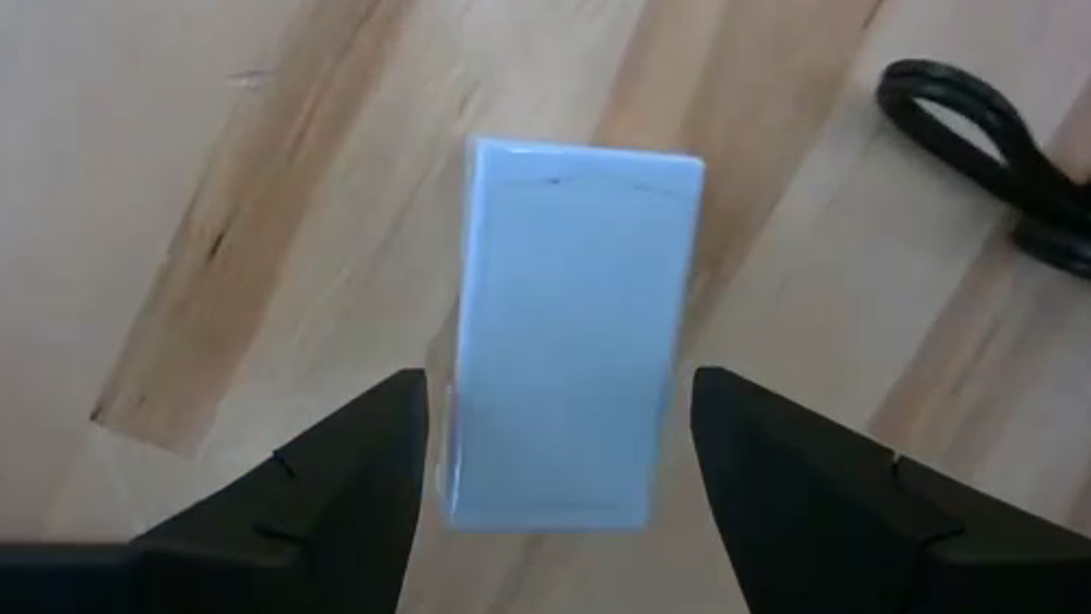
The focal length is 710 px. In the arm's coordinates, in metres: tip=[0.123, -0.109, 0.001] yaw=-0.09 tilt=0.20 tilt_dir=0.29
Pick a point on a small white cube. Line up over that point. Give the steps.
Small white cube: pixel (578, 210)
Where the gripper would land: (565, 393)
Gap right in the image ≈ 0.001 m
Gap up in the image ≈ 0.029 m
Image right, in the arm's axes = (cos(yaw), sin(yaw)) = (cos(-0.09), sin(-0.09)) = (0.996, -0.090)
Image up, in the arm's axes = (-sin(yaw), cos(yaw)) = (0.090, 0.996)
Move = gap right · image right + gap up · image up = 0.001 · (0.996, -0.090) + 0.029 · (0.090, 0.996) = (0.004, 0.029) m
New position = tip + move = (0.123, -0.109) + (0.004, 0.029) = (0.127, -0.080) m
Length of the move = √(0.004² + 0.029²) = 0.029 m
Already lined up (within 0.02 m)? 0.029 ≥ 0.02, so no
